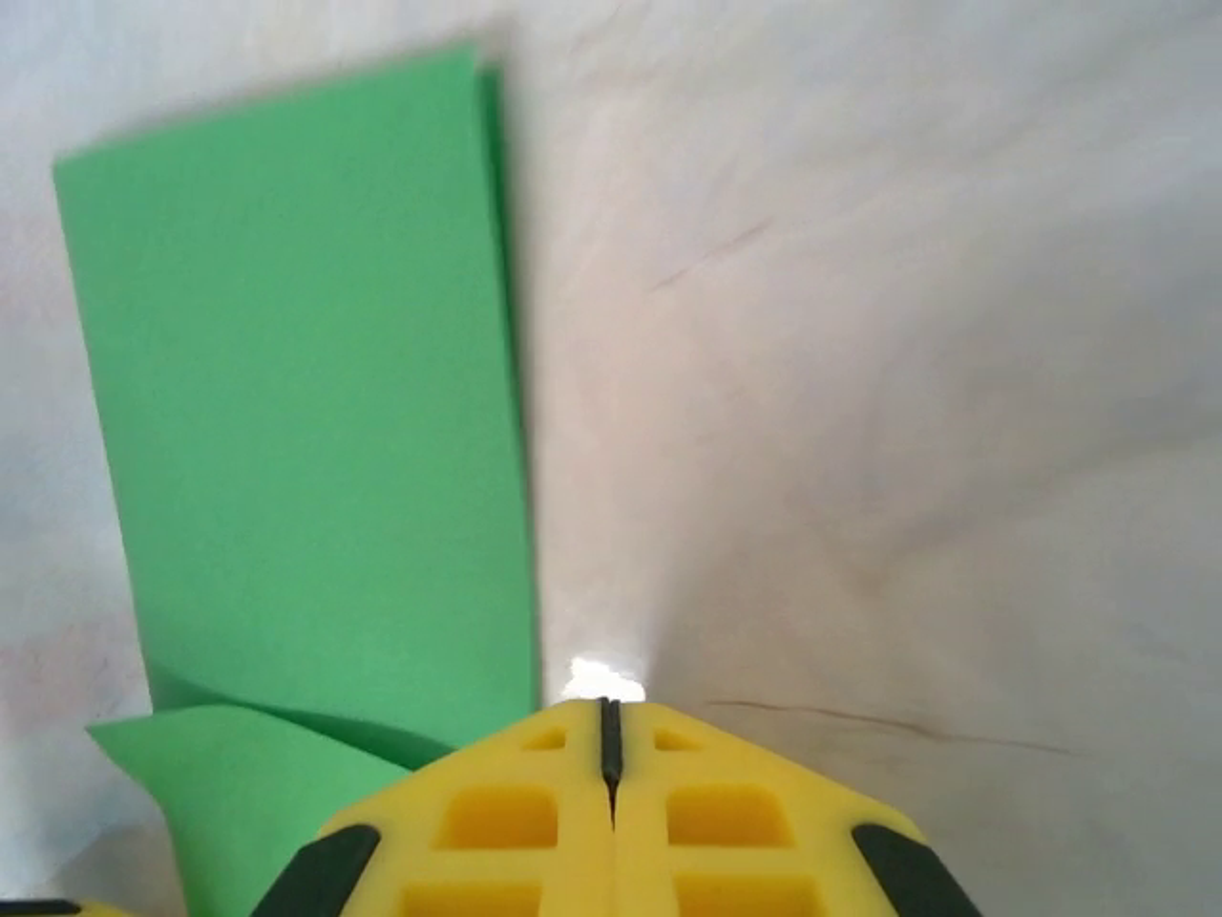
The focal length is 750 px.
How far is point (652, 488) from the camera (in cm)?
9.6
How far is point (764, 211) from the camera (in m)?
0.084
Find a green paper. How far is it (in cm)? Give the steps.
Pixel: (287, 258)
Edge pixels: (264, 103), (386, 754)
Apparent size = √((386 - 264)² + (754 - 103)²) = 662 px
Actual size ≈ 11.0 cm
Distance from the camera = focal length × actual size / apparent size = 750 × 11.0 / 662 = 12.5 cm
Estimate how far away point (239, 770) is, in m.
0.149
